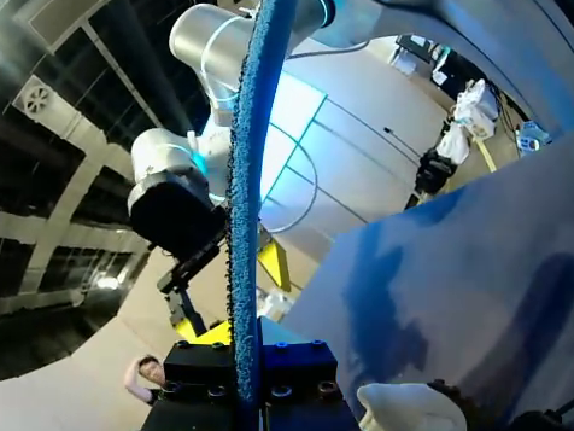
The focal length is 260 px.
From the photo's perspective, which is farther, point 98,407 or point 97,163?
point 97,163

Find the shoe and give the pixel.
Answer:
(413, 429)

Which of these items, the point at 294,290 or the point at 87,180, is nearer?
the point at 294,290

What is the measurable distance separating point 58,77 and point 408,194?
205.08 inches

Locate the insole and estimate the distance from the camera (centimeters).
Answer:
[251, 141], 6.2 centimeters

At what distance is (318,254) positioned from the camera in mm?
2227

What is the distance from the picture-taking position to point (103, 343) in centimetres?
182.2

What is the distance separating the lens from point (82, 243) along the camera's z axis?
434.5 centimetres

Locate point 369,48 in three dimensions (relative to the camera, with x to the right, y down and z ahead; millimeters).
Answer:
(966, -1793, 2253)

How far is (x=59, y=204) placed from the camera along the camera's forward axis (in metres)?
3.467

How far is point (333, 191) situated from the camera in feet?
7.327

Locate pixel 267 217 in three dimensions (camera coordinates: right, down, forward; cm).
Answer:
(-17.1, 2.1, 220.2)

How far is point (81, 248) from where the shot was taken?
14.452ft

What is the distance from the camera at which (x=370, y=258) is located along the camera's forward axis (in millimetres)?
583

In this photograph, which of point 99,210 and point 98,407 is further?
point 99,210

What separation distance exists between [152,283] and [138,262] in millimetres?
4502

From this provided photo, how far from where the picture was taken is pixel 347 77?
2.277 metres

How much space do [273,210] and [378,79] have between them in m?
1.762

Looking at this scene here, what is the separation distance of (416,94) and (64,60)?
198.97 inches
